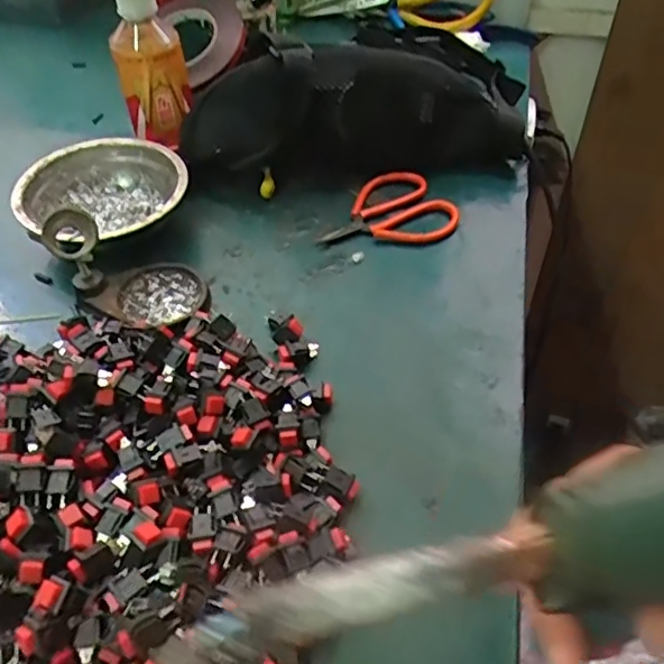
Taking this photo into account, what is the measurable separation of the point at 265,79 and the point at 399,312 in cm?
21.1

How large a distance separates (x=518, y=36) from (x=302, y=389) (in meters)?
0.43

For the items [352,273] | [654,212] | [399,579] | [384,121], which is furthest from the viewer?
[654,212]

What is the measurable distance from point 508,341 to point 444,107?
205 mm

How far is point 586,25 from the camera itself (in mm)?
591

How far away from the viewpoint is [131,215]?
50.0cm

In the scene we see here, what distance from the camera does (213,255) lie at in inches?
19.26

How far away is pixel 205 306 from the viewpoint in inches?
18.04

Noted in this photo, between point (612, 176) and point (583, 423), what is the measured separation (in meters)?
0.42

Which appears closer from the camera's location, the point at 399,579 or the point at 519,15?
the point at 399,579

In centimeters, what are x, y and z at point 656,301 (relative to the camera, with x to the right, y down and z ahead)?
(52.3, -5.0, 103.1)

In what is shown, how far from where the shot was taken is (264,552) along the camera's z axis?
12.04 inches

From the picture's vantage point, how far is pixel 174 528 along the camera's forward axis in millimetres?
317

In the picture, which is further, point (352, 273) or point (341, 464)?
point (352, 273)

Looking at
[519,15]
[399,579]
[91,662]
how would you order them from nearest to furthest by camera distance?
[399,579] < [91,662] < [519,15]

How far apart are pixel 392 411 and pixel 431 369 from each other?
40 mm

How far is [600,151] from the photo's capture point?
2.592ft

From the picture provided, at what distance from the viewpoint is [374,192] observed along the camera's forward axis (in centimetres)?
53.5

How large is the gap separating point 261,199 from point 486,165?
0.19 metres

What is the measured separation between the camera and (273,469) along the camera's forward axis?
35.5cm

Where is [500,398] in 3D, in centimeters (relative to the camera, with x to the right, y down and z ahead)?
(10.5, 4.2, 39.9)

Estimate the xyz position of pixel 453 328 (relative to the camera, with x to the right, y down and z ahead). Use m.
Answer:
(0.083, -0.003, 0.436)

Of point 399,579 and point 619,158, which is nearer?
point 399,579
